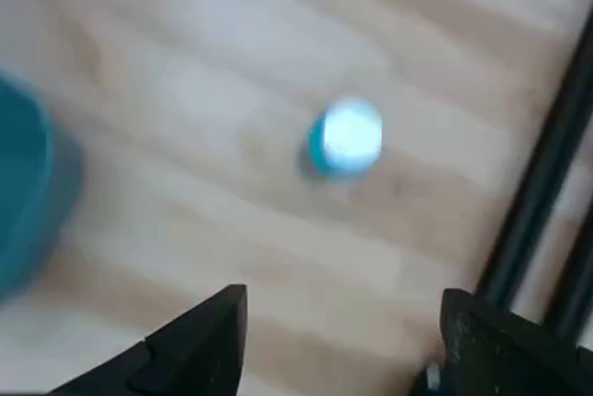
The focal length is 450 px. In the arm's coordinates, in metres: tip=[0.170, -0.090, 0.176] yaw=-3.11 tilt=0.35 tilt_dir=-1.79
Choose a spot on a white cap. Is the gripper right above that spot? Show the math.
White cap: pixel (346, 136)
Going straight down, the gripper lands at: (296, 247)
Error right in the image ≈ 0.015 m
Error up in the image ≈ 0.057 m
Image right, in the arm's axes = (cos(yaw), sin(yaw)) = (cos(-3.11), sin(-3.11)) = (-1.000, -0.032)
Image up, in the arm's axes = (-sin(yaw), cos(yaw)) = (0.032, -1.000)
Move = error right × image right + error up × image up = 0.015 × (-1.000, -0.032) + 0.057 × (0.032, -1.000) = (-0.013, -0.057) m
Goal = tip + move = (0.170, -0.090) + (-0.013, -0.057) = (0.157, -0.147) m
Length of the move = √((-0.013)² + (-0.057)²) = 0.058 m
Lined up (within 0.02 m)? 0.058 ≥ 0.02, so no
